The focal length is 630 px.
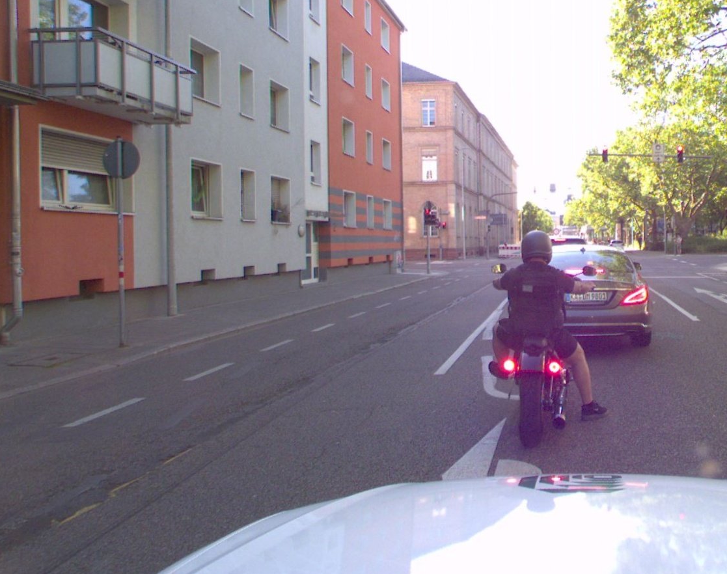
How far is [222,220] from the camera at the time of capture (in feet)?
56.4

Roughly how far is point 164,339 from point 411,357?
494cm

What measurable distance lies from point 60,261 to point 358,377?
22.8 feet

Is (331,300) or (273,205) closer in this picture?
(331,300)

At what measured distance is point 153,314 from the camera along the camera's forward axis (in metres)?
15.2

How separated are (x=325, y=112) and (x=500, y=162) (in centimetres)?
5490

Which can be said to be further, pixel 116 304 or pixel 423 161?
pixel 423 161

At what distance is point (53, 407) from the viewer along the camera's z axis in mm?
7891

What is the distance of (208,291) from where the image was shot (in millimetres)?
16995

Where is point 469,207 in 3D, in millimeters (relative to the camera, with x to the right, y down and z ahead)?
(9435, -6771, 54893)

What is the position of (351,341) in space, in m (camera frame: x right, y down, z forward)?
(-0.05, 0.85, 10.86)

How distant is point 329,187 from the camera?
23.5 meters

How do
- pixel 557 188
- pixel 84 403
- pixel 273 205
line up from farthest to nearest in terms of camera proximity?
1. pixel 557 188
2. pixel 273 205
3. pixel 84 403

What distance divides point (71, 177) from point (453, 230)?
1467 inches

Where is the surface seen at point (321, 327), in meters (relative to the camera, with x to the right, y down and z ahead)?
(-0.61, 0.72, 12.72)

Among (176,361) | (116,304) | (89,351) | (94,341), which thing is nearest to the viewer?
(176,361)

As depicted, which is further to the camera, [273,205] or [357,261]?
[357,261]

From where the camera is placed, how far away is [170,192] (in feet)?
48.8

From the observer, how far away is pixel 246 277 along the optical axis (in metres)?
18.7

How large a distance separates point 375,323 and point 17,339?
5.47 metres

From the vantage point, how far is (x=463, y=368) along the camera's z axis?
7692mm

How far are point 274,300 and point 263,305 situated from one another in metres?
1.08

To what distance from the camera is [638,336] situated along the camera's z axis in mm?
8121
